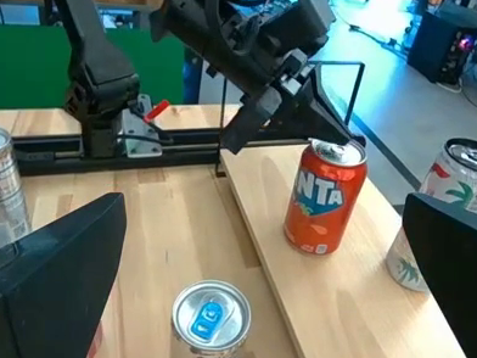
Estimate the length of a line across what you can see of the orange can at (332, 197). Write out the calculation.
Real size ≈ 6.1 cm
Edge pixels: (294, 187), (354, 203)
Size in pixels = √((354 - 294)² + (203 - 187)²) = 62 px
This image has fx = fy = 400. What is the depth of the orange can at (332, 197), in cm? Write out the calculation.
Distance from the camera = focal length · real size / size in pixels = 400 · 6.1 / 62 = 39.4 cm
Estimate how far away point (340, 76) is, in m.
3.18
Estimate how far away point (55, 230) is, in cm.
8.0
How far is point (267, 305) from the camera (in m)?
0.42
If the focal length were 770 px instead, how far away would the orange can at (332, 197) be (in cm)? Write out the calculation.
Distance from the camera = focal length · real size / size in pixels = 770 · 6.1 / 62 = 75.8 cm
